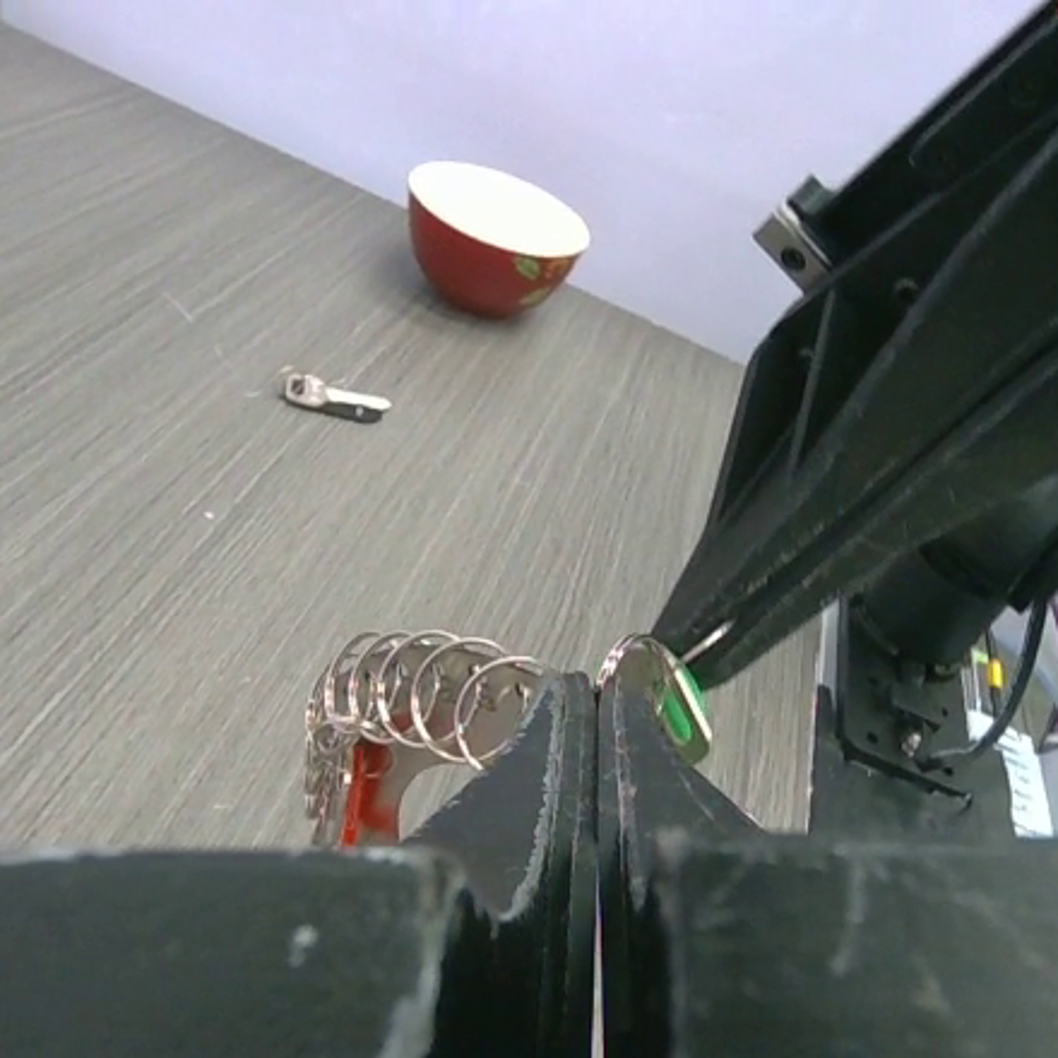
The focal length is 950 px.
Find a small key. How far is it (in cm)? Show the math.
Pixel: (306, 390)
Endpoints: (285, 384), (381, 415)
Size in the image = sqrt((381 - 285)^2 + (415 - 384)^2) = 101 px
Physical size: about 5.1 cm
Depth = focal length * physical size / size in the image = 950 * 5.1 / 101 = 48.0 cm
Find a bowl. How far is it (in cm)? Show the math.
Pixel: (472, 239)
Endpoints: (408, 203), (563, 280)
Size in the image = sqrt((563 - 408)^2 + (280 - 203)^2) = 173 px
Physical size: about 10.2 cm
Depth = focal length * physical size / size in the image = 950 * 10.2 / 173 = 56.0 cm
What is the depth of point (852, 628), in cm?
49.5
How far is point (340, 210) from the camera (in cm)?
64.8
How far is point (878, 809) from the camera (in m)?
0.423
